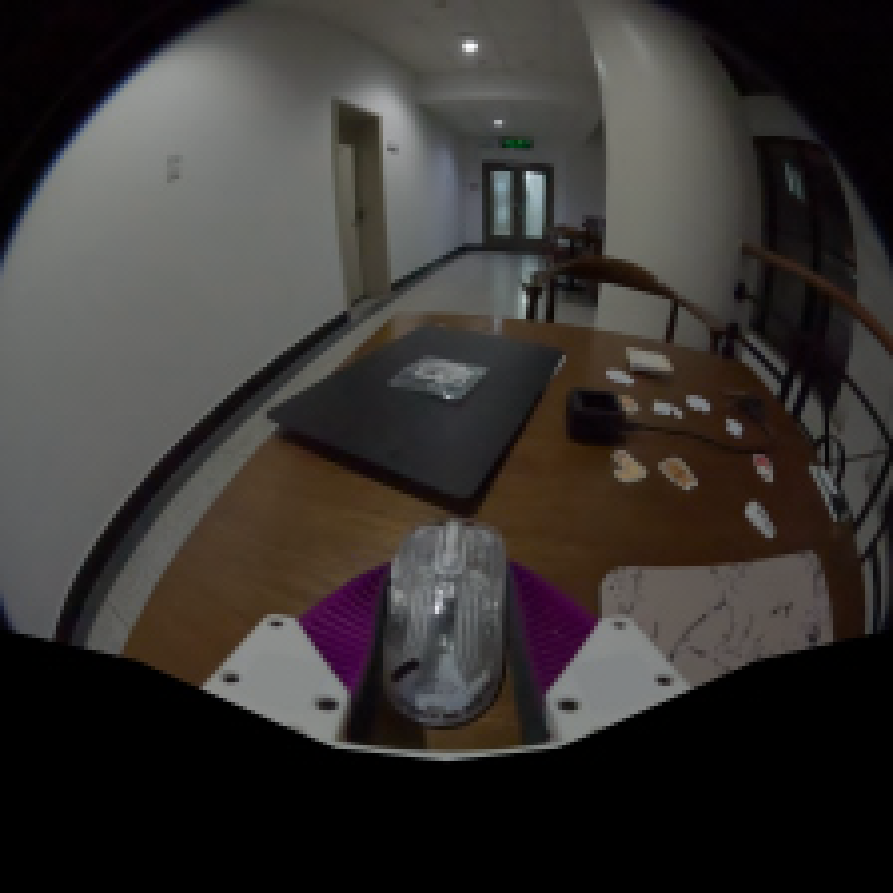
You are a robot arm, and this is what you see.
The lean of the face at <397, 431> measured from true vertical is 86 degrees.
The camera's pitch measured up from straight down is 50 degrees.
